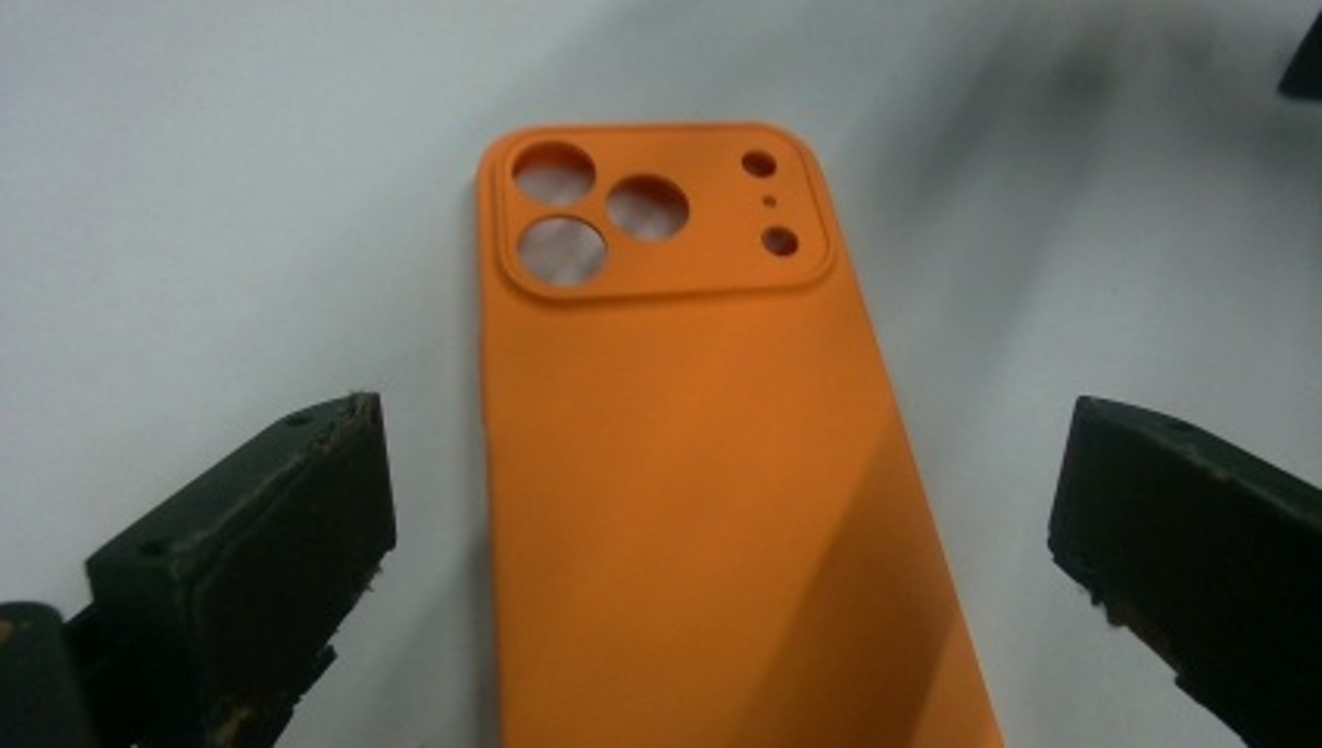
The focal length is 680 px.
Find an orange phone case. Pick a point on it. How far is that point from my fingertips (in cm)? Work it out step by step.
Where the fingertips would meet: at (718, 419), depth ≈ 11.4 cm
Orange phone case: at (703, 469), depth ≈ 11.6 cm
Forward = object depth - fingertip depth = 11.6 - 11.4 = 0.2 cm
Right of the fingertips ≈ -0.2 cm
Down from the fingertips ≈ 0.9 cm
Distance = √(forward² + right² + down²) = √(0.2² + (-0.2)² + 0.9²) = 0.9 cm
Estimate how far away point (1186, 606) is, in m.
0.068
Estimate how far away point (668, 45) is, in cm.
17.7
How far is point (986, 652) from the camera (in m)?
0.120
